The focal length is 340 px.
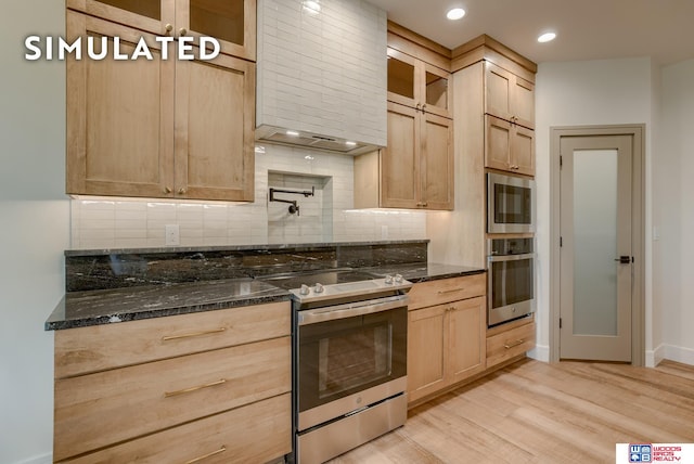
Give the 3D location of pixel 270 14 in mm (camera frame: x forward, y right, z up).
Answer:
(1970, -441, 1256)

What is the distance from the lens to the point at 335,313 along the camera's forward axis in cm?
179

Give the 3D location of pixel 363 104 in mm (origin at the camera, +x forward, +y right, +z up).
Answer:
(2373, 117, 886)

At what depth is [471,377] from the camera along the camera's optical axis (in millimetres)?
2732

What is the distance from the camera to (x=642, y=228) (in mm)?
3086

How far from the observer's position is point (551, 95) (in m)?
3.26

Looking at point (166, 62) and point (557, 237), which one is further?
point (557, 237)

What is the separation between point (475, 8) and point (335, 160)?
145cm

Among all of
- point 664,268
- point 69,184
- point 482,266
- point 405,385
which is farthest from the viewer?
point 664,268

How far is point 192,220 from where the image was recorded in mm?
2096

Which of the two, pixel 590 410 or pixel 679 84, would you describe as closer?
pixel 590 410

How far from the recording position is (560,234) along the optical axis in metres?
3.22

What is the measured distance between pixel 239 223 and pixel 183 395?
3.62ft

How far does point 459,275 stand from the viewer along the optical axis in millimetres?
2545

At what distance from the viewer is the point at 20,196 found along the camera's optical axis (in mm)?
1651

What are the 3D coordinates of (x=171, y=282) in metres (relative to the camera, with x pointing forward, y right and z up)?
(1.95, -1.00, -0.29)

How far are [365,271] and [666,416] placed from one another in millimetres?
2188

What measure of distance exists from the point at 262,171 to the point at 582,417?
105 inches

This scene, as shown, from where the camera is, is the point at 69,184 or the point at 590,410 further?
the point at 590,410

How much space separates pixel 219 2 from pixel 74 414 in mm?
2105

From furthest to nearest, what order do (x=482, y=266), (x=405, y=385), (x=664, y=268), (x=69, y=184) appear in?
(x=664, y=268) > (x=482, y=266) > (x=405, y=385) > (x=69, y=184)

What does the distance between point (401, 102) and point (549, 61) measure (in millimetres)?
1706

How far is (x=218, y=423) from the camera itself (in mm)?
1517
